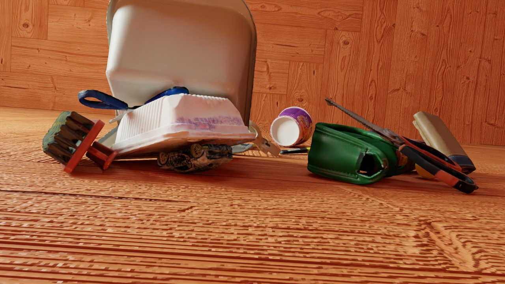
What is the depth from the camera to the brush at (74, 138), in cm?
43.3
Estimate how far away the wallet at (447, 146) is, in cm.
61.8
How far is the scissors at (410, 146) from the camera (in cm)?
48.4
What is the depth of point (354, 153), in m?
0.47
